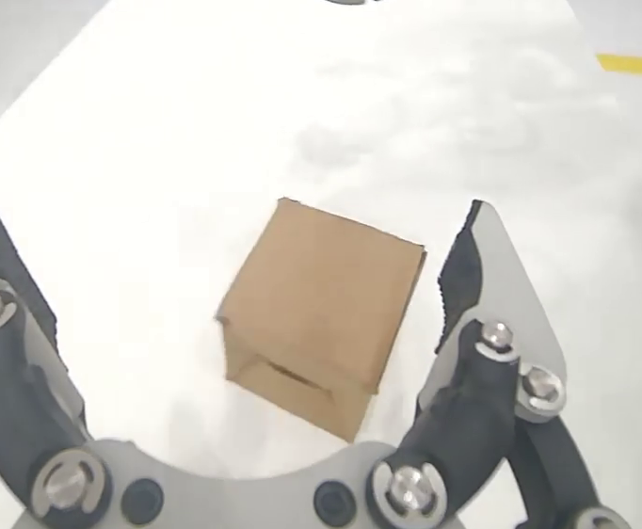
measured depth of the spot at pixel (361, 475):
0.069 metres
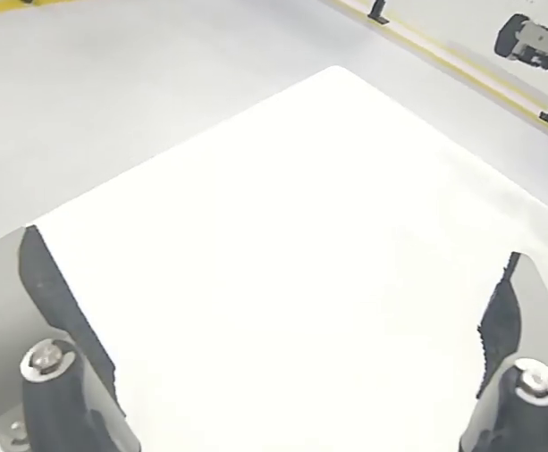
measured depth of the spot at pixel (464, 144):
2.211 metres
